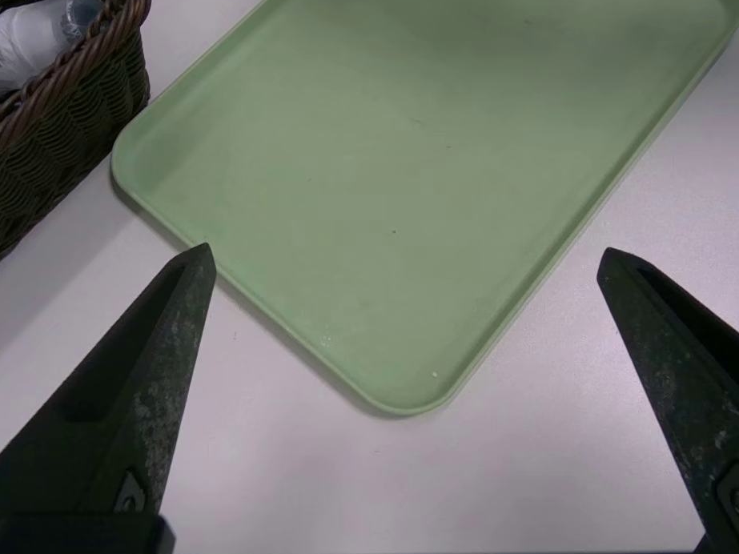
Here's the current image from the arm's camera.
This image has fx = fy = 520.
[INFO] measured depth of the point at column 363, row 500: 11 in.
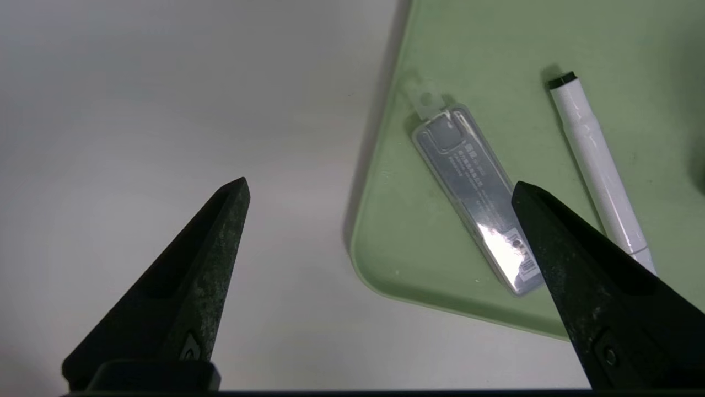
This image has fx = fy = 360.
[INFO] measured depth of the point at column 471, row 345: 10 in.
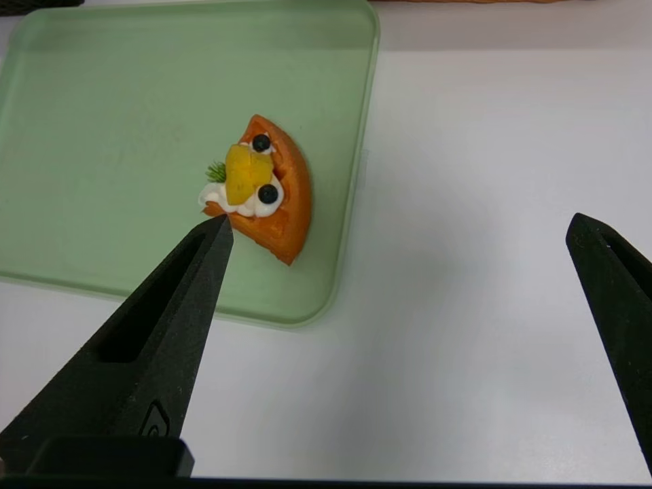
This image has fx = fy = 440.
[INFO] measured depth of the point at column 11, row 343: 16 in.
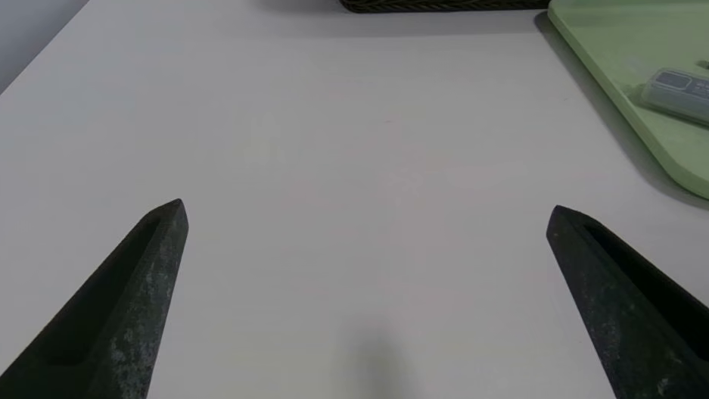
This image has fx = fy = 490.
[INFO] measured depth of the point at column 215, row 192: 10 in.
